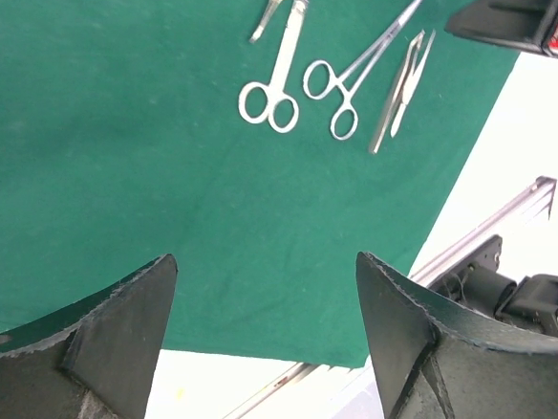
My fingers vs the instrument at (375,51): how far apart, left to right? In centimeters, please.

right: 8.6 centimeters

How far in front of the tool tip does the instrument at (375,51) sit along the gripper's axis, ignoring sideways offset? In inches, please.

around 8.9 inches

